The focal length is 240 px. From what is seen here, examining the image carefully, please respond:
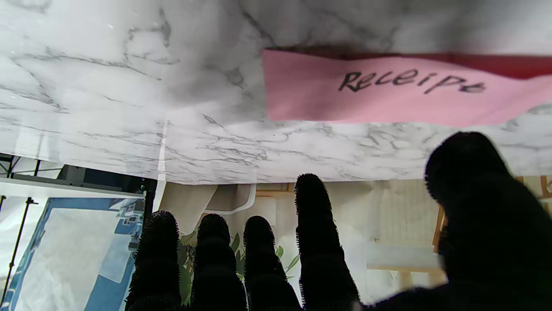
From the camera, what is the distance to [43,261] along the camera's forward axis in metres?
1.32

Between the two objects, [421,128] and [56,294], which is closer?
[421,128]

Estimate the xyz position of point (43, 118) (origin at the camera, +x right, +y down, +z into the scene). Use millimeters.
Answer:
(-185, -33, 190)

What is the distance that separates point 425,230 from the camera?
0.52 meters

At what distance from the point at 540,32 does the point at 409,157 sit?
0.21 metres

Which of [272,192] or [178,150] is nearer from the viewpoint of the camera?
[178,150]

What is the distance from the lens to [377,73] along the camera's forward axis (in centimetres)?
11.5

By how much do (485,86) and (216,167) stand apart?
1.099 feet

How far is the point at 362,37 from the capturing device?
0.09 m

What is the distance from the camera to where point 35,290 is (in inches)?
50.60

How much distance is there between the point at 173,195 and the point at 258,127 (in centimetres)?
54.7

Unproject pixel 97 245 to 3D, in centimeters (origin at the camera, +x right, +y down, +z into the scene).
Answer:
(-94.4, 47.3, 127.5)

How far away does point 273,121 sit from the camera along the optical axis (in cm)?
18.2

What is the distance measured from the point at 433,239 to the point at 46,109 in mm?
658

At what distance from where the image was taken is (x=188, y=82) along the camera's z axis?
130mm

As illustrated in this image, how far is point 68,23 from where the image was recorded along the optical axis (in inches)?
3.54

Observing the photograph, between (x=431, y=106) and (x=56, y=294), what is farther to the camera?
(x=56, y=294)

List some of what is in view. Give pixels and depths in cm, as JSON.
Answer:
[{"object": "receipt", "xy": [388, 91], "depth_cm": 13.2}]
